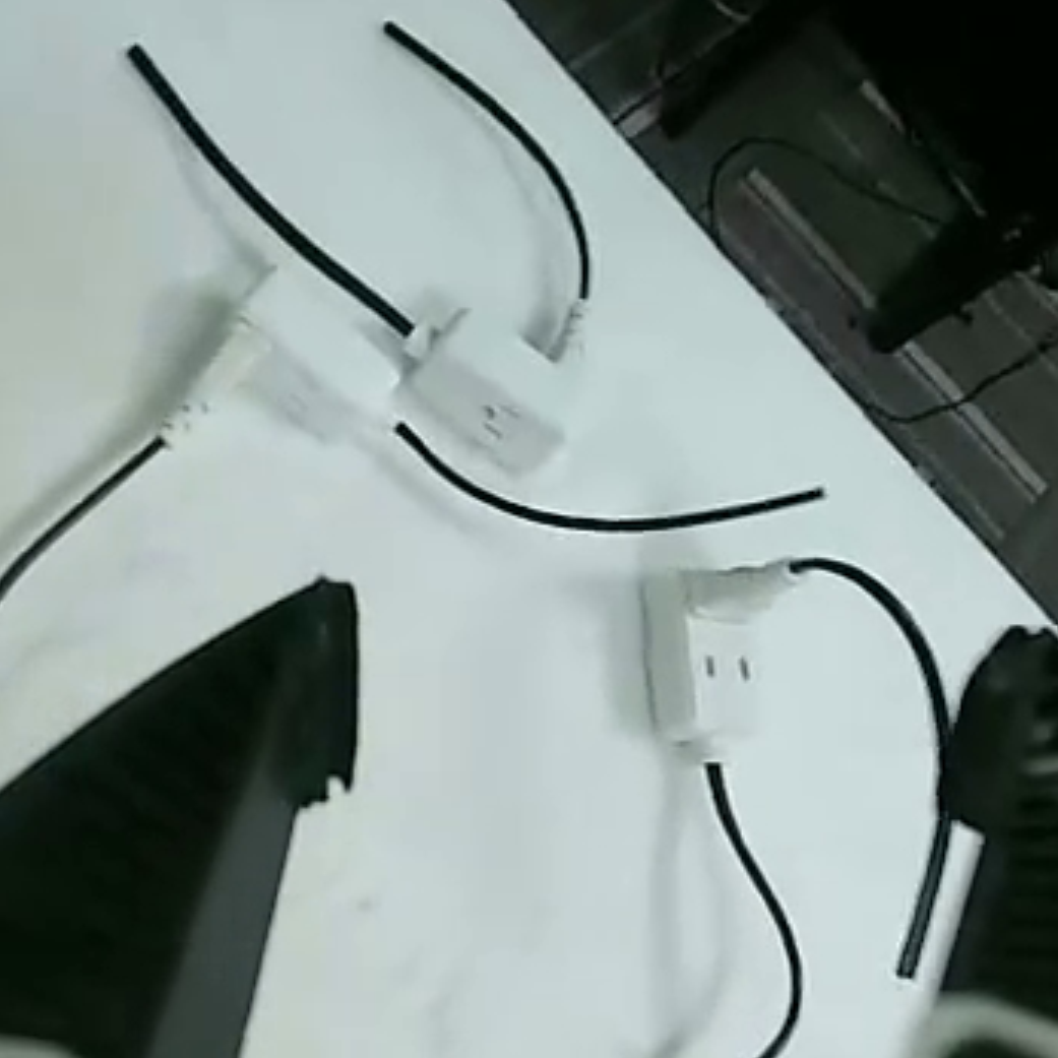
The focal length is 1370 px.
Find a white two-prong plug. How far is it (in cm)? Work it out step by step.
Position in the image: (699, 614)
Edge pixels: (719, 571), (719, 757)
Size in pixels = 757 − 571 = 186 px
Real size ≈ 5.4 cm
Depth = focal length × real size ÷ size in pixels = 1370 × 5.4 ÷ 186 = 39.8 cm
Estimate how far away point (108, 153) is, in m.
0.414
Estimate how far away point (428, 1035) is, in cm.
35.1
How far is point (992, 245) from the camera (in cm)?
151.4
